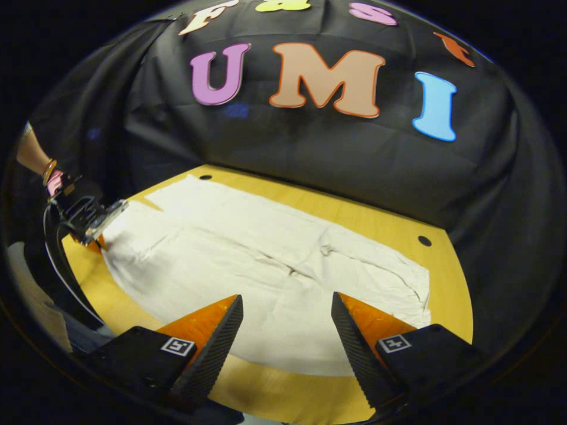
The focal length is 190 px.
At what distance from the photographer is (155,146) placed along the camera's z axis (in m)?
0.631

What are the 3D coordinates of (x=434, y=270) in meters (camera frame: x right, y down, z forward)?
(0.368, 0.156, 0.329)

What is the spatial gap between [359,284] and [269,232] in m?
0.228

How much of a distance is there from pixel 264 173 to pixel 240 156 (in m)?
0.113

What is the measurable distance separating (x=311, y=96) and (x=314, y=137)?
0.146 meters

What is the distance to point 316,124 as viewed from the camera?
0.494 metres

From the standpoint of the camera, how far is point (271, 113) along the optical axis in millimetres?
508

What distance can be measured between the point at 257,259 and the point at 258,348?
185 millimetres

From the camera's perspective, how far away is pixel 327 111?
18.17 inches

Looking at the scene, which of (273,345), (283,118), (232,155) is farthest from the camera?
(232,155)

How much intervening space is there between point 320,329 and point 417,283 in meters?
0.242

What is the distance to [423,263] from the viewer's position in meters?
0.353

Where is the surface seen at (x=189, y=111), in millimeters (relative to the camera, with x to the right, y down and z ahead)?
(-356, -439, 554)

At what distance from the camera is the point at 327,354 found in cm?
18.5

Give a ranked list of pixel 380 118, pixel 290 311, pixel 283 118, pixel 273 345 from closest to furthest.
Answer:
pixel 273 345 < pixel 290 311 < pixel 380 118 < pixel 283 118

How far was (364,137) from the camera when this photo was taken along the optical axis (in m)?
0.470

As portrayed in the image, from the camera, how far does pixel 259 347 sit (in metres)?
0.191

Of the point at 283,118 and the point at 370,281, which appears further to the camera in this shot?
the point at 283,118

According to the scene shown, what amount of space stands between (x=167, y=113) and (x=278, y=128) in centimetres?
49.4

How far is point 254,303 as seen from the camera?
10.05 inches

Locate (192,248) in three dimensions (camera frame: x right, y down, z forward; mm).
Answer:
(-180, 80, 336)

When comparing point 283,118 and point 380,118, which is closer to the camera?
point 380,118

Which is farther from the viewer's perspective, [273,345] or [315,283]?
[315,283]
